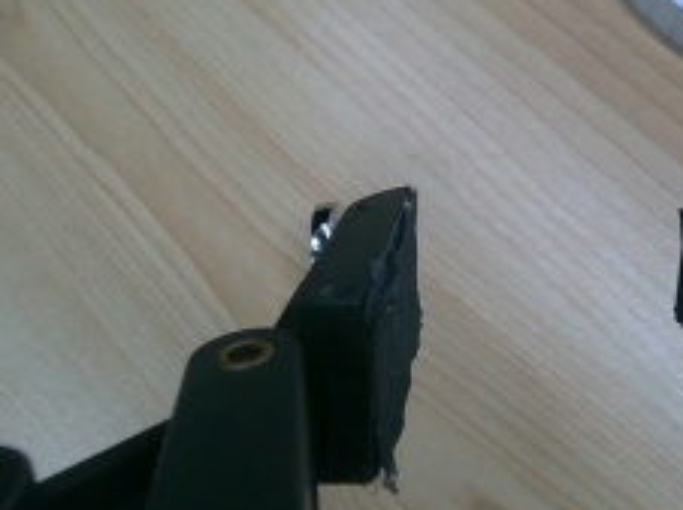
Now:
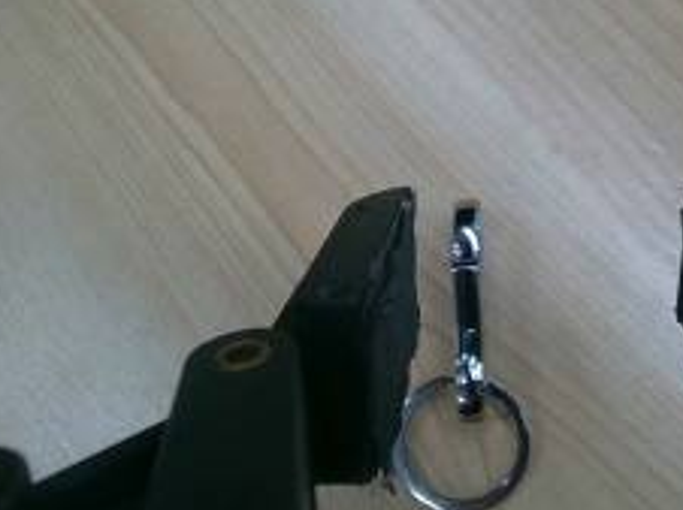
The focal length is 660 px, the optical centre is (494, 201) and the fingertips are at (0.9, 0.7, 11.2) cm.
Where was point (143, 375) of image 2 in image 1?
[63, 379]
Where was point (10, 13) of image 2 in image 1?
out of view
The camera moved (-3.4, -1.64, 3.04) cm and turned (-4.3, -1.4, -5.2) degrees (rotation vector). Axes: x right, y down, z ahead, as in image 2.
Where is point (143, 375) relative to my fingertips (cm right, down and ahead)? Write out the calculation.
In image 1: (63, 379)
Lens distortion: small
Corrected for the turn = (63, 379) rotated by (4.3, 1.4, 5.2) degrees = (80, 287)
Shift in y = 287 - 375 = -88 px
Pixels from centre = 287 - 201 = 86 px
Depth = (focal length · move down - pixels from centre · move ahead) / shift = (660 · (-1.64) - 86 · 3.04) / (-88) = (-1082.4 - 261.44) / (-88) = -1343.84 / (-88) = 15.3 cm
Right of the camera = (x - centre x) · depth / focal length = (143 - 494) · 15.3 / 660 = -8.1 cm
Down from the camera = (y - centre y) · depth / focal length = (375 - 201) · 15.3 / 660 = 4.0 cm
Offset = (right, down, depth) - fingertips = (-8.1, 4.0, 15.3) - (0.9, 0.7, 11.2) = (-9.0, 3.3, 4.1) cm
Is that point where the fingertips would close? no
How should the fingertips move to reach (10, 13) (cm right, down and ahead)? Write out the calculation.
In image 1: out of view, so can't triangulate
Estimated depth ≈ 17.8 cm
Right of the camera = (x - centre x) · depth / focal length = (10 - 494) · 17.8 / 660 = -13.1 cm
Down from the camera = (y - centre y) · depth / focal length = (13 - 201) · 17.8 / 660 = -5.1 cm
Offset = (right, down, depth) - fingertips = (-13.1, -5.1, 17.8) - (0.9, 0.7, 11.2) = (-14.0, -5.8, 6.6) cm
Is that point where the fingertips would close? no
